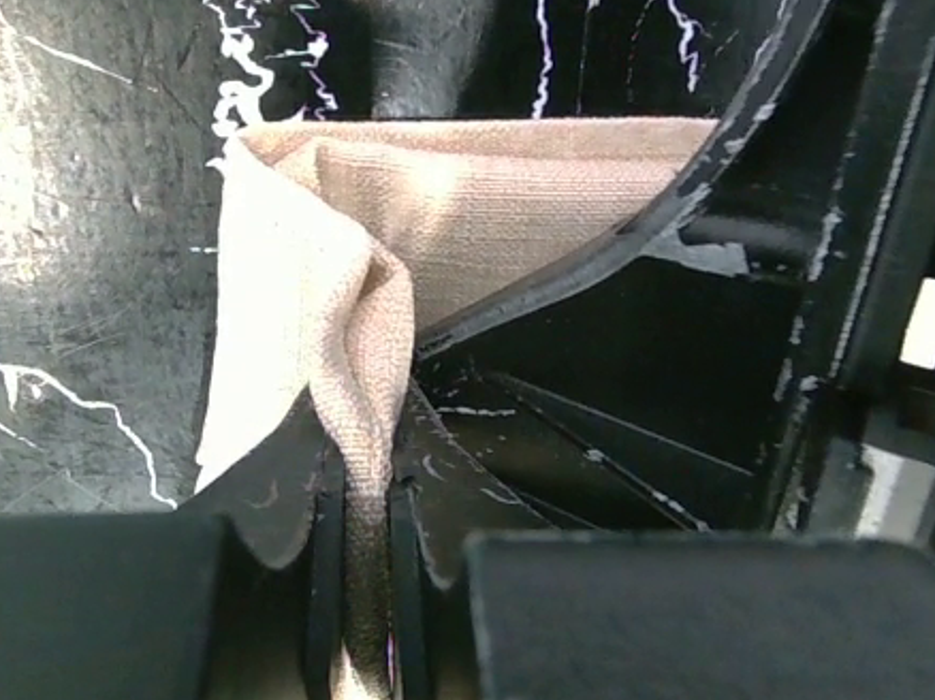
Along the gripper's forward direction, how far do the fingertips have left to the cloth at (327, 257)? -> 0.6 cm
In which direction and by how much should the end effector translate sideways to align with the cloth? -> 0.7 cm left
